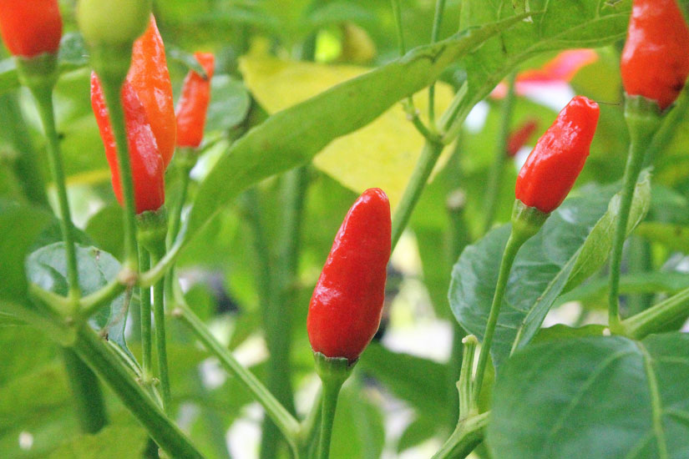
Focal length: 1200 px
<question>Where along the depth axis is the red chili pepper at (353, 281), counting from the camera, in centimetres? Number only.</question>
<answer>19.1</answer>
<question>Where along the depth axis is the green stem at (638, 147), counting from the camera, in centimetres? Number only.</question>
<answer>18.0</answer>
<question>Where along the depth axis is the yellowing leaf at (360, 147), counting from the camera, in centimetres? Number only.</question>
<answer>27.4</answer>
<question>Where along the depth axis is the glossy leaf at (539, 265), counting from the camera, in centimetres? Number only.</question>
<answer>22.1</answer>
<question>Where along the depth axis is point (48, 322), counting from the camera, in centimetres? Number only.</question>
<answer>16.9</answer>
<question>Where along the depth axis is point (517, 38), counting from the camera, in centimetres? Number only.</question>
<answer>20.5</answer>
